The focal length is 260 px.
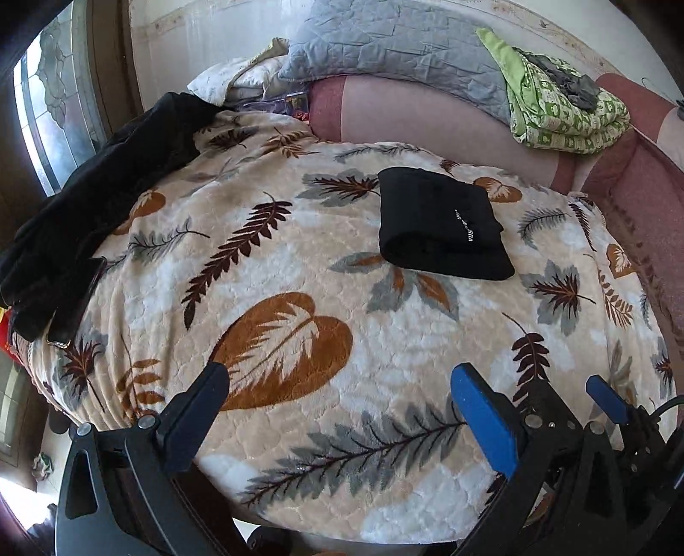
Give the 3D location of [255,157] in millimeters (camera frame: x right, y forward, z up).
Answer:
(-175, 477, 269)

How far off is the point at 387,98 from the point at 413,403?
652 millimetres

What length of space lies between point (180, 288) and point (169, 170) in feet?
1.157

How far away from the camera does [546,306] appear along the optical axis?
0.284 m

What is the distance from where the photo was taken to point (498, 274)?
0.304 m

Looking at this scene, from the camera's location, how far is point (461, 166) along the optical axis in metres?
0.535

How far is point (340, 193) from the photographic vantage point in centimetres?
41.3

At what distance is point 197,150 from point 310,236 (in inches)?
17.60

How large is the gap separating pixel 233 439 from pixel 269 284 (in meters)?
0.169

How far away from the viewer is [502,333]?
0.849 ft

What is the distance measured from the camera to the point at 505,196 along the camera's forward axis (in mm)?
455

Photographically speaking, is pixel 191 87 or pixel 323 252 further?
pixel 191 87

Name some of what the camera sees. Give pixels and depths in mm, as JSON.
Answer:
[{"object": "leaf-print blanket", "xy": [299, 300], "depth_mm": 277}]

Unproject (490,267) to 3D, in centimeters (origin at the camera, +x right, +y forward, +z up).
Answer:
(19.5, 30.1, 2.5)

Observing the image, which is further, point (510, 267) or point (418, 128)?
point (418, 128)

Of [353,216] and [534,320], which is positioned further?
[353,216]

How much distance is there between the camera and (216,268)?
29.6 centimetres

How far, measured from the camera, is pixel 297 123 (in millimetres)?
588
